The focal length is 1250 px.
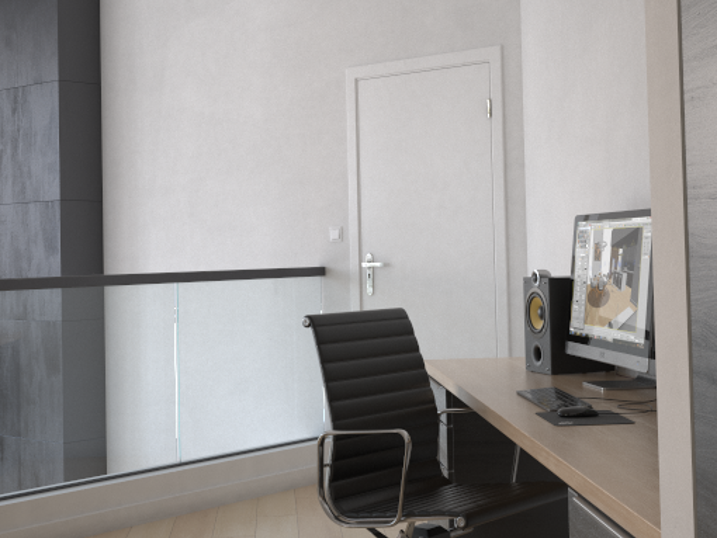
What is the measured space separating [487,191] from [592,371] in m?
1.81

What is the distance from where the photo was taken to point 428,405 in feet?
13.2

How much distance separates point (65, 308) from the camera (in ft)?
17.7

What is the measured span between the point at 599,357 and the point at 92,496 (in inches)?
99.2

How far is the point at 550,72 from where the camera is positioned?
17.0ft

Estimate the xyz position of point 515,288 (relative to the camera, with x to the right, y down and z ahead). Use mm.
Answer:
(730, 90, 5809)

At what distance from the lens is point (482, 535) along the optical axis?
14.1 feet

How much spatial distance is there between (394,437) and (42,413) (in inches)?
79.7

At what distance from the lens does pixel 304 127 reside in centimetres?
667

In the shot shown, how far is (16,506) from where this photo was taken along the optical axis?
16.7ft

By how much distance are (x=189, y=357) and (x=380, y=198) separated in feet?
4.15

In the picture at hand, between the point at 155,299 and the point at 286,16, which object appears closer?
the point at 155,299

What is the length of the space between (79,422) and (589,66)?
2.65 metres

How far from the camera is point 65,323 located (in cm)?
538

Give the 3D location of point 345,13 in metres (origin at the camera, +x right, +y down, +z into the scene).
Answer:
(-0.07, -1.34, 6.46)

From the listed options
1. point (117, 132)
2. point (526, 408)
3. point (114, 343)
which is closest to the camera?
point (526, 408)

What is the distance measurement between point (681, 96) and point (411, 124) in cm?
448

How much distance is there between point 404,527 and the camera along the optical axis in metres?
5.37

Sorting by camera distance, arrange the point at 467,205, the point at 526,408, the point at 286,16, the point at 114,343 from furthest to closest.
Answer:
the point at 286,16 > the point at 467,205 > the point at 114,343 > the point at 526,408

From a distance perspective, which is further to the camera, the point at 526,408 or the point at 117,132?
the point at 117,132

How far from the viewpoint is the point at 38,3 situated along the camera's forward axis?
7.69 meters

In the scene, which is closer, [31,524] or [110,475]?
[31,524]

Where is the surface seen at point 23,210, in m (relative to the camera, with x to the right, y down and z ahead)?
(-2.10, -0.37, 7.83)
